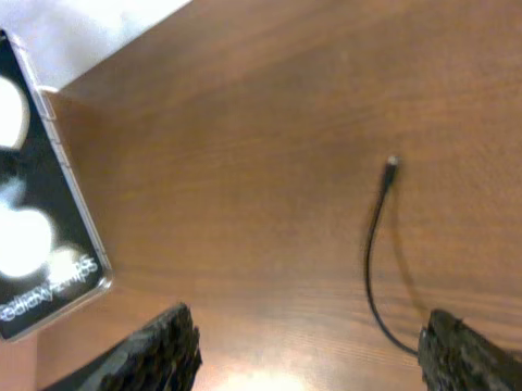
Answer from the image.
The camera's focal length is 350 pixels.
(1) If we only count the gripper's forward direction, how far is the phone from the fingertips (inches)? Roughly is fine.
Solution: 3 inches.
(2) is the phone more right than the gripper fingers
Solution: No.
